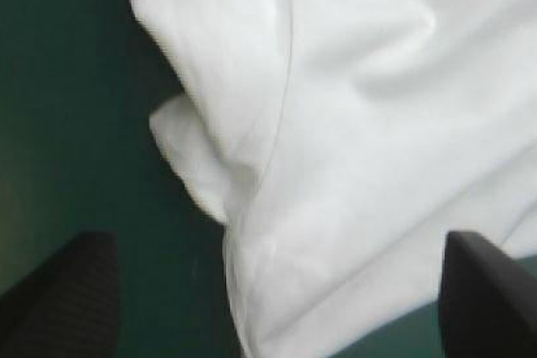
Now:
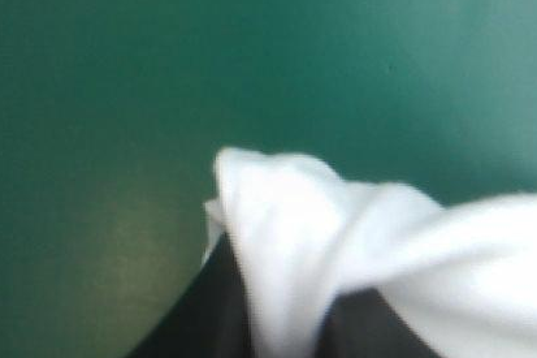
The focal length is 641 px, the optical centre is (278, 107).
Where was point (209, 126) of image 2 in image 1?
out of view
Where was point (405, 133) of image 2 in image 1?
out of view
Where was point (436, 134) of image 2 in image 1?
out of view
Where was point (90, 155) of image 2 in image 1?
out of view
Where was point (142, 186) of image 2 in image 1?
out of view
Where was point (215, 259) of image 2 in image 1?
on the gripper
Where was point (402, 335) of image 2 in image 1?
on the gripper
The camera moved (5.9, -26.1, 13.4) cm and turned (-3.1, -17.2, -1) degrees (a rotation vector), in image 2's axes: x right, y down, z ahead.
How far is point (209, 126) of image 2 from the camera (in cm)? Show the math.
Same point in image 1: out of view, so can't triangulate
Depth: about 17.0 cm
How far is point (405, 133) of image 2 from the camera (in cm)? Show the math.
Same point in image 1: out of view, so can't triangulate
Depth: about 15.8 cm
